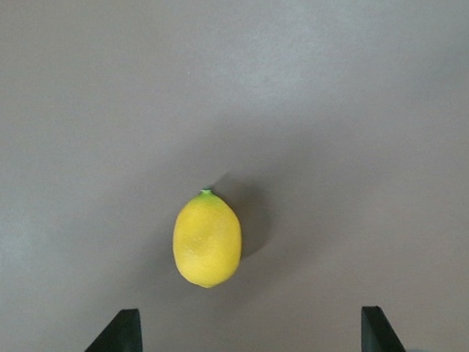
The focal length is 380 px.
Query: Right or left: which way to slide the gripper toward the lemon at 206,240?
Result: left
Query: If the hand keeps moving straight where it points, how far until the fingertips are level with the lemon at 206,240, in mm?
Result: ~166 mm
